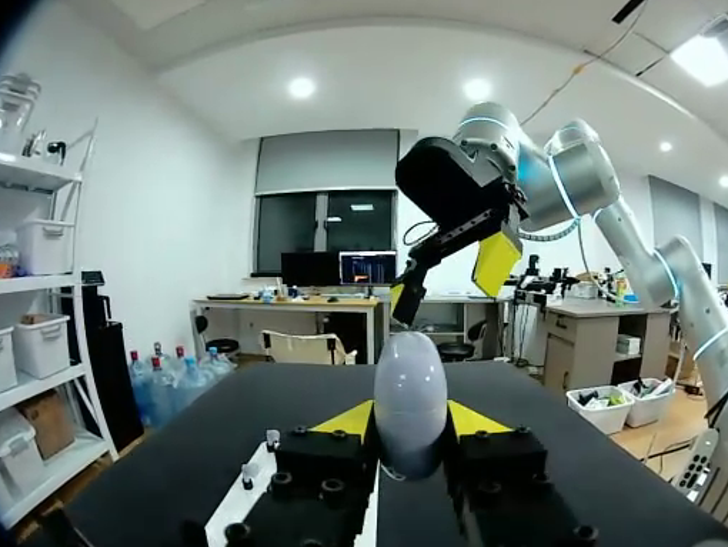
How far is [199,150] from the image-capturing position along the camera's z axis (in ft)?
7.971

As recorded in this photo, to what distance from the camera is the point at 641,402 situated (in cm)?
102.2

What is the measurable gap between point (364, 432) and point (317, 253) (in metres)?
2.857

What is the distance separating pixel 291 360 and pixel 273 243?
203.2cm

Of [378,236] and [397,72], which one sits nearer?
[397,72]

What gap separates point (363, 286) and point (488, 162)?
2582 millimetres

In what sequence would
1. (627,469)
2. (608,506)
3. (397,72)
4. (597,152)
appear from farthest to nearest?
1. (397,72)
2. (597,152)
3. (627,469)
4. (608,506)

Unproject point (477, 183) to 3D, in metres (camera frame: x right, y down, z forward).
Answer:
(0.099, -0.082, 0.246)

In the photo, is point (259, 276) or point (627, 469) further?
point (259, 276)

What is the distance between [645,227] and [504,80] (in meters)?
2.741

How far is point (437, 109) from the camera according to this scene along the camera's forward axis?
2476 millimetres

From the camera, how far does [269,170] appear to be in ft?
10.585

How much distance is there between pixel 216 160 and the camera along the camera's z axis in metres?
2.762

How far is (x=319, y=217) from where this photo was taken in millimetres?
3231

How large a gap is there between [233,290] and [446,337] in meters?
2.304

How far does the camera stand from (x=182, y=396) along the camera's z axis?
137.0 cm

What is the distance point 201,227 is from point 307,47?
1865 mm

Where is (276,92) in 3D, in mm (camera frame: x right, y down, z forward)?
(-814, -1561, 2194)

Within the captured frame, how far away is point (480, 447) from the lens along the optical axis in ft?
0.229

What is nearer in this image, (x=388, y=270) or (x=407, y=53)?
(x=407, y=53)

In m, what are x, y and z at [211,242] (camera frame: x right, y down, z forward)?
(-1.569, -0.333, 2.800)

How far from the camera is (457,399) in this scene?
0.488m

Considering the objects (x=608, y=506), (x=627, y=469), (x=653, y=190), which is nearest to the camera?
(x=608, y=506)
